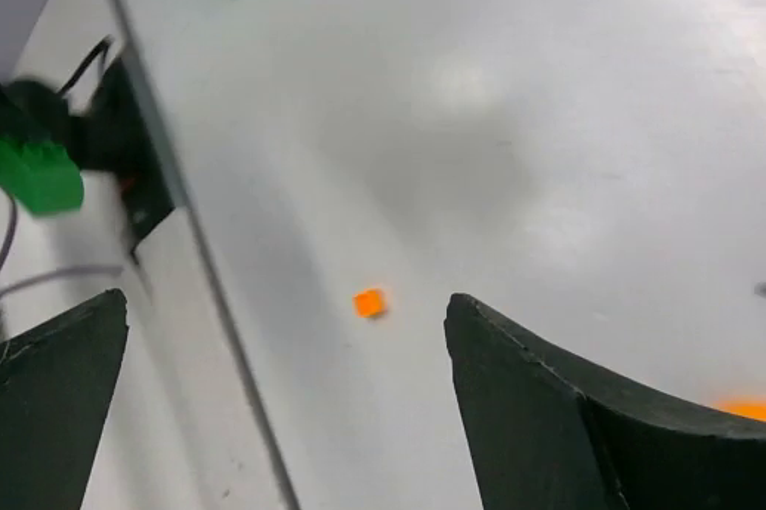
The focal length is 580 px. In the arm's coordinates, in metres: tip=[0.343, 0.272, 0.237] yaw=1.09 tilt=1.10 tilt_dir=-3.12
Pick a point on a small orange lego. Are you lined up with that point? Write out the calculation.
Small orange lego: at (370, 302)
Spot straight below the gripper: (580, 273)
Error right in the picture: about -0.136 m
Error up in the picture: about -0.025 m
Picture right, in the arm's axes = (cos(yaw), sin(yaw)) = (cos(1.09), sin(1.09)) = (0.462, 0.887)
Picture up, in the arm's axes = (-sin(yaw), cos(yaw)) = (-0.887, 0.462)
Move = error right * picture right + error up * picture up = -0.136 * (0.462, 0.887) + (-0.025) * (-0.887, 0.462) = (-0.041, -0.132) m
New position = tip + move = (0.343, 0.272) + (-0.041, -0.132) = (0.302, 0.140) m
Length of the move = sqrt((-0.041)^2 + (-0.132)^2) = 0.138 m
Lined up (within 0.02 m)? 0.138 >= 0.02, so no
